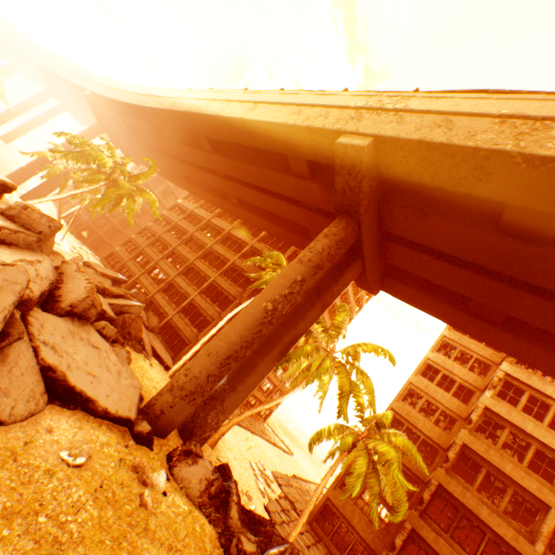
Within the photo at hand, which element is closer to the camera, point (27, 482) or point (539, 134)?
point (27, 482)

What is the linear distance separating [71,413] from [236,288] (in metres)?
21.8

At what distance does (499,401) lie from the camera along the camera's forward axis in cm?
1905

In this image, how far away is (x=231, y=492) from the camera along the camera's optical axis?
10.0 meters

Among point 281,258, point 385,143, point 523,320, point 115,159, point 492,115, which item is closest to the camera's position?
point 492,115

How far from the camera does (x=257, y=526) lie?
10312mm

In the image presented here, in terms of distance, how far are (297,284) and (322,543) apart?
829 inches

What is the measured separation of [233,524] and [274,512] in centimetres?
1114

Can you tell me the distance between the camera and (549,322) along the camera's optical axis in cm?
1227

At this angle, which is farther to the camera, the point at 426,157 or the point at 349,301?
the point at 349,301

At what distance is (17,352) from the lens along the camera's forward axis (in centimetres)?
698

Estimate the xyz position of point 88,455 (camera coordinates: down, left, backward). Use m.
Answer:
(4.41, 4.66, -6.86)

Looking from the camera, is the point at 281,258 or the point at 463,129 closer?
the point at 463,129

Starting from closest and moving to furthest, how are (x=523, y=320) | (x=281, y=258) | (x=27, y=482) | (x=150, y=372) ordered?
(x=27, y=482)
(x=523, y=320)
(x=150, y=372)
(x=281, y=258)

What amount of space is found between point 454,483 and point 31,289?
23632mm

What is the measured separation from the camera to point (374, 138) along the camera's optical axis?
39.6ft

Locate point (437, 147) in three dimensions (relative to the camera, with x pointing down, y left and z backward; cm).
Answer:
(-489, -603, -1046)

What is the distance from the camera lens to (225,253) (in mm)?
33375

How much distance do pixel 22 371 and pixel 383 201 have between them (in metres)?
15.4

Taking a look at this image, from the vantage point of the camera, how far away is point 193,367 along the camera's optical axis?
1182 cm

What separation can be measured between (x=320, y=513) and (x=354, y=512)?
268 centimetres

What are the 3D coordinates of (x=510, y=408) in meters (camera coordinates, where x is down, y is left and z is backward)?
(8.77, -15.65, -18.66)

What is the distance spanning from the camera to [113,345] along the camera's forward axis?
12578 mm
